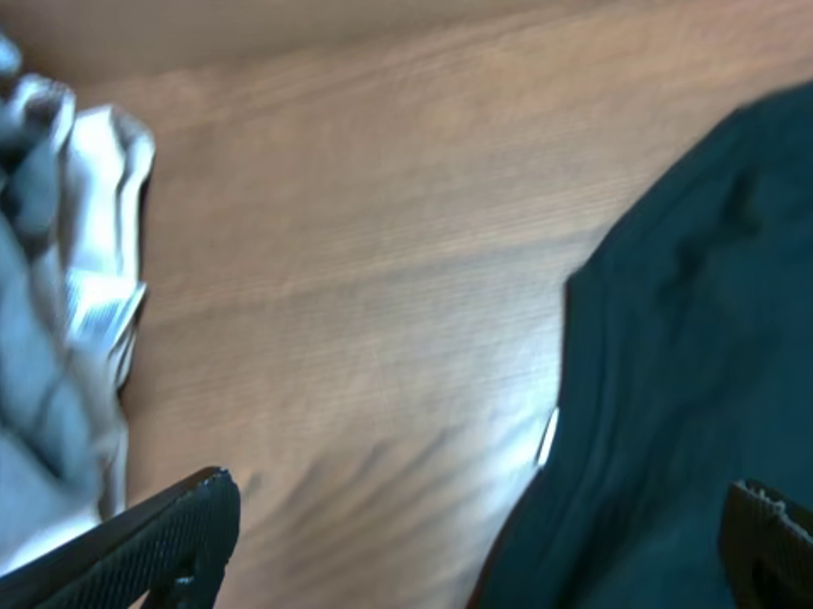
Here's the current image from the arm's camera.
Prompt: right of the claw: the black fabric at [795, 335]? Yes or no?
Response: Yes

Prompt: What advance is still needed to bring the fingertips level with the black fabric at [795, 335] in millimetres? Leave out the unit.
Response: 183

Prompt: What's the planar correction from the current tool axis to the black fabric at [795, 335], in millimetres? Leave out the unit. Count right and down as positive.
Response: 166, 70

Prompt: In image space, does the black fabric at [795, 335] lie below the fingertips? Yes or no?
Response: No

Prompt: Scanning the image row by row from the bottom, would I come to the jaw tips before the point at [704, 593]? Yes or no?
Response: No

